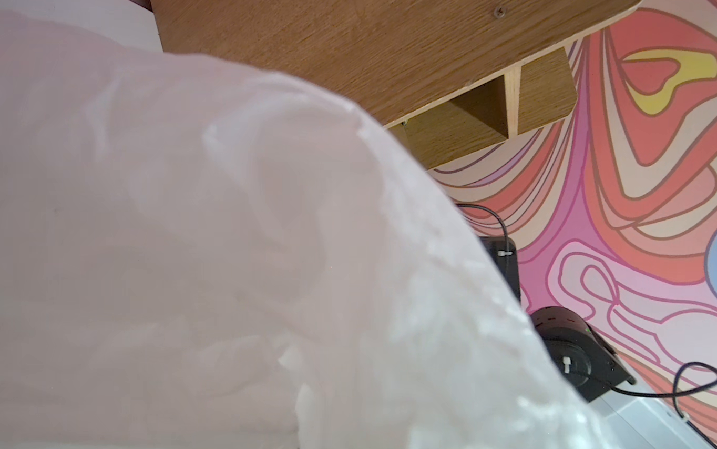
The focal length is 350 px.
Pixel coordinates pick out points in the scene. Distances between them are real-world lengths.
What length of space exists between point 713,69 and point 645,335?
0.36 meters

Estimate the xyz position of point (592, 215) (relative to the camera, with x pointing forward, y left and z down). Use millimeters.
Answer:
(616, -371, -10)

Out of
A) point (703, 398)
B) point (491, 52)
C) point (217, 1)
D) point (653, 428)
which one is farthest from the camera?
point (703, 398)

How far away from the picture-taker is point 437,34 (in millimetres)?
289

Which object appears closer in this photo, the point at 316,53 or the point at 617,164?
the point at 316,53

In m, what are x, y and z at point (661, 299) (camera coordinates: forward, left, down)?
(0.583, -0.453, 0.110)

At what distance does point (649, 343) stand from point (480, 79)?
54.5cm

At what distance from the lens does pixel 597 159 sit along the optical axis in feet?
2.02

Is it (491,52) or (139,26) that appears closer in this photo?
(491,52)

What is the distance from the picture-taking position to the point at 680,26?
1.913 ft

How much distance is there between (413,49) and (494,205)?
17.16 inches

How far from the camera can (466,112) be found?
0.58m

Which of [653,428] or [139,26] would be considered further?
[139,26]

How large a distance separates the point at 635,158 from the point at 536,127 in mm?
176

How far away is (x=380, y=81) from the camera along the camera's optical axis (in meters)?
0.31

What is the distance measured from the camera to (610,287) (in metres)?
0.61

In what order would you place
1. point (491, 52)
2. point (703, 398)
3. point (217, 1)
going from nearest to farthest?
point (491, 52) < point (217, 1) < point (703, 398)

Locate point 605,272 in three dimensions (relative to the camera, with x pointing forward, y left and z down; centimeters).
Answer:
(60.9, -38.9, 7.6)

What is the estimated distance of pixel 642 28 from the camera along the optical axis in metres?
0.60

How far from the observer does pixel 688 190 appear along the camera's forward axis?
57.3 cm

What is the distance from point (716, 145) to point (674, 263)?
161 millimetres

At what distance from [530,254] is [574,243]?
0.212 feet

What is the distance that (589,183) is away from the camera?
619 mm
